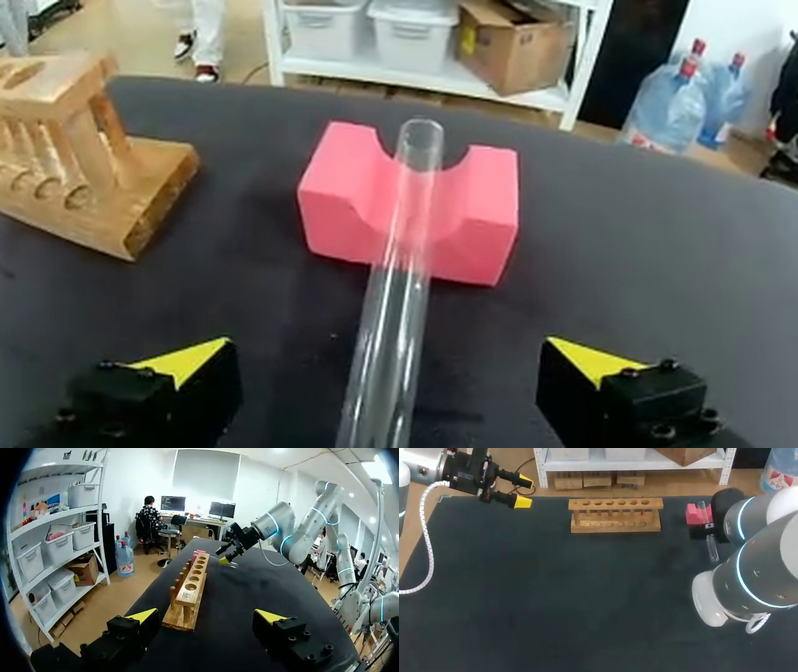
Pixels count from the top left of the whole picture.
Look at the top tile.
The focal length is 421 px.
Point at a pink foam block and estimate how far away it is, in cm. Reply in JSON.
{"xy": [467, 223], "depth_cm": 14.3}
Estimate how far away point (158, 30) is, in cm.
217.1
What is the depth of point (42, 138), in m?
0.175
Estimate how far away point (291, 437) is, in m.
0.119
